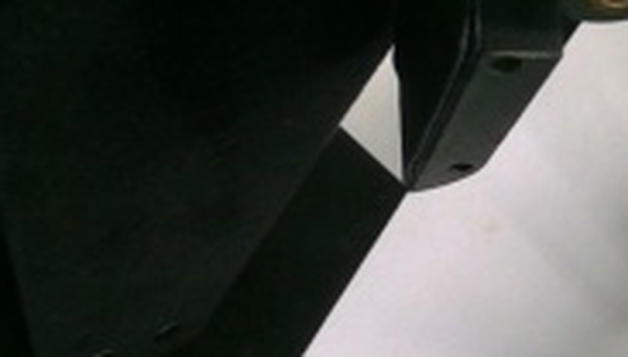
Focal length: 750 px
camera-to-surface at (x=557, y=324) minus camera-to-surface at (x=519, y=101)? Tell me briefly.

Looks like 218 millimeters.

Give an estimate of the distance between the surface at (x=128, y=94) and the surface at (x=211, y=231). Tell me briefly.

Estimated: 49 millimeters.

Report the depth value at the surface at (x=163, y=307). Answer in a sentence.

Its depth is about 154 millimeters.

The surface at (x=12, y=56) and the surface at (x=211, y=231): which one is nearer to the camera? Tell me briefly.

Closer: the surface at (x=12, y=56)

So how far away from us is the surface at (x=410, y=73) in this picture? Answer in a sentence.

I'd say 93 millimeters.

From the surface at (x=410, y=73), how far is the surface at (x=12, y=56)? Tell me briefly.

Looks like 47 millimeters.

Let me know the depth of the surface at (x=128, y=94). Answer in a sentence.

The depth is 81 millimeters.

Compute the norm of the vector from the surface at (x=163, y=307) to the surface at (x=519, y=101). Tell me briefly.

Around 98 millimeters, point to point.

